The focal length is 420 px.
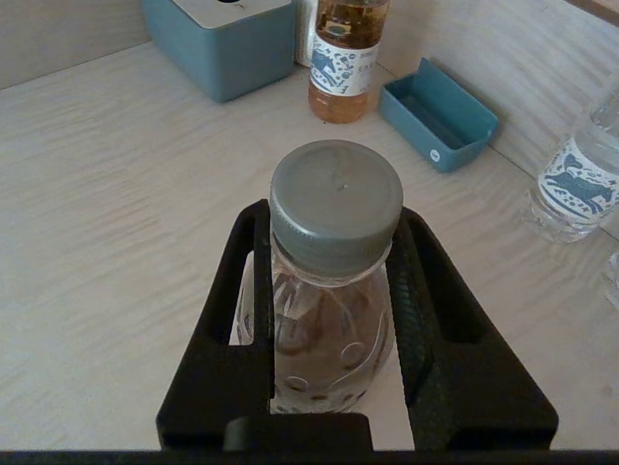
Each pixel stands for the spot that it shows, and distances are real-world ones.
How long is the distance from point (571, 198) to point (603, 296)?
8.8 centimetres

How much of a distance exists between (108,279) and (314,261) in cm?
27.4

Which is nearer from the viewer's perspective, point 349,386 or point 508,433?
point 508,433

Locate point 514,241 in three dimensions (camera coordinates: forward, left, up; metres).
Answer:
(0.371, -0.181, -0.008)

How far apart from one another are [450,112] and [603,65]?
0.435 ft

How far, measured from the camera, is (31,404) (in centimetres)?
27.2

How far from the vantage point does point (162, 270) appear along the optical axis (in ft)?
1.103

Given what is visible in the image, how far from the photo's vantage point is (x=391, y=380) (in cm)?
29.4

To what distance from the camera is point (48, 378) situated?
283mm

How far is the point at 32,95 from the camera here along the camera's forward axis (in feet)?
1.475

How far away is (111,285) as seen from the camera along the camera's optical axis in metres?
0.325

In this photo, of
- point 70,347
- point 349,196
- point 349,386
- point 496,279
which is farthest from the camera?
point 496,279

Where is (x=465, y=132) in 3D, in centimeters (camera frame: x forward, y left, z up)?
(42.0, -15.7, 10.0)

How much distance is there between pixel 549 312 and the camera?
332 millimetres

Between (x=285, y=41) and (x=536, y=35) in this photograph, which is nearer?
(x=536, y=35)

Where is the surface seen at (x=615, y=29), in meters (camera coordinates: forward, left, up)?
(0.312, -0.228, 0.151)

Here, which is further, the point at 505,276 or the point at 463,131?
the point at 463,131

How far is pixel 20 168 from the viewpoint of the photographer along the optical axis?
1.279ft

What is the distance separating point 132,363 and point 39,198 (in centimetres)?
19.1

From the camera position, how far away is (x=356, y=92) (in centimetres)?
41.5

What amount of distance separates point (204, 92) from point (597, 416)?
0.466 metres

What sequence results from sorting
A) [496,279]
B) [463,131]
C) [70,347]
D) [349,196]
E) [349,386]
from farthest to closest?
[463,131]
[496,279]
[70,347]
[349,386]
[349,196]

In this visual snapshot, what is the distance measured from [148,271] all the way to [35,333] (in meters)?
0.090
